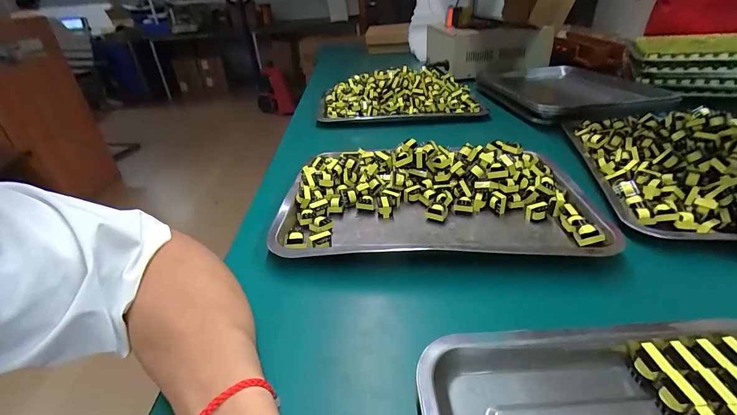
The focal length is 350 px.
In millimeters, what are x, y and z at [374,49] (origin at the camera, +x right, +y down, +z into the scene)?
(28, -748, 1673)

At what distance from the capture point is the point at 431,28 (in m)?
1.303

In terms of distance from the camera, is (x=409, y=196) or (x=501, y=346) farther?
(x=409, y=196)

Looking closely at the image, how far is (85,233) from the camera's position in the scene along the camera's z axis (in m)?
0.249

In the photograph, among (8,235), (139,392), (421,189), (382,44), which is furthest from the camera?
(382,44)

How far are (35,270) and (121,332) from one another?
0.262 feet

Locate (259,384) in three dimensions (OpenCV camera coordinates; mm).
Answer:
(-63, 103, 205)

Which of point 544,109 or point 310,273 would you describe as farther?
point 544,109

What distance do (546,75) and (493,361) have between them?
959mm

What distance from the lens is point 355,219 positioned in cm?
47.0

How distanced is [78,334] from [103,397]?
56.8 centimetres

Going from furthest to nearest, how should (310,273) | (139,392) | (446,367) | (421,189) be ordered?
(139,392) → (421,189) → (310,273) → (446,367)

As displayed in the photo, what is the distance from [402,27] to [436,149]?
133.3cm

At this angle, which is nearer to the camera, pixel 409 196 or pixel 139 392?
pixel 409 196

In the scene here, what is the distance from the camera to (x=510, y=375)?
270 mm

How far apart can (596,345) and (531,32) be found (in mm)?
1048

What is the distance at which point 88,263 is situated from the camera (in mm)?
243

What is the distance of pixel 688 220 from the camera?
0.401m

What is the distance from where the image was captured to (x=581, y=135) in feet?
2.068

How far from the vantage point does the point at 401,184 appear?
0.494m

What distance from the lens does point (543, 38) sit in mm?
1051

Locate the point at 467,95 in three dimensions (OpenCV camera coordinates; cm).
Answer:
(23.6, -26.6, 83.9)

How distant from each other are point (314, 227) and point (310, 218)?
0.049ft
